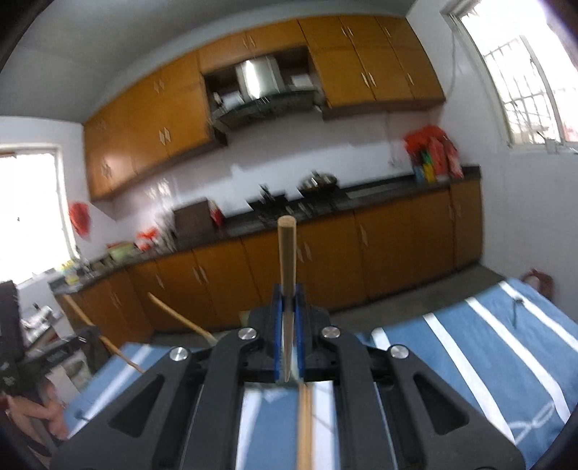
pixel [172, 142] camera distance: 5.0 feet
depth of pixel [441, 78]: 4.0 feet
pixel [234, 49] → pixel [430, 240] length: 7.2 feet
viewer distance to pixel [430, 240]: 4.6 feet
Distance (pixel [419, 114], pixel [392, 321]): 6.4 feet
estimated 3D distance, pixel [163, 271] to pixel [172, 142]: 3.4 feet
